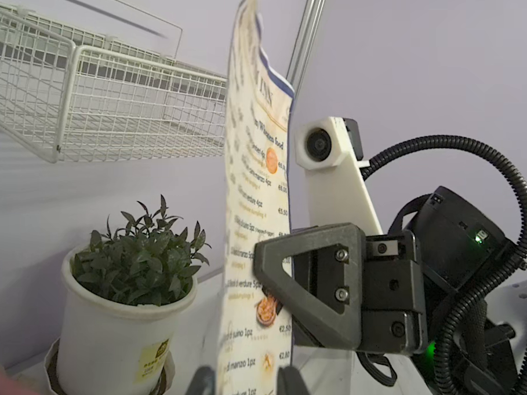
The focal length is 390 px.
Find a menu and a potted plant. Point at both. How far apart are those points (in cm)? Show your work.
Menu: pixel (256, 329), depth ≈ 17.9 cm
Potted plant: pixel (128, 277), depth ≈ 45.1 cm
Gap across the image ≈ 15.3 cm
Depth gap = 45.1 - 17.9 = 27.2 cm
Total distance = √(gap across the image² + depth gap²) = √(15.3² + 27.2²) = 31.2 cm
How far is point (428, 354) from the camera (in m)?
0.287
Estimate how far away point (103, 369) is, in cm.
44.7
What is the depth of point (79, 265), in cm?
47.0
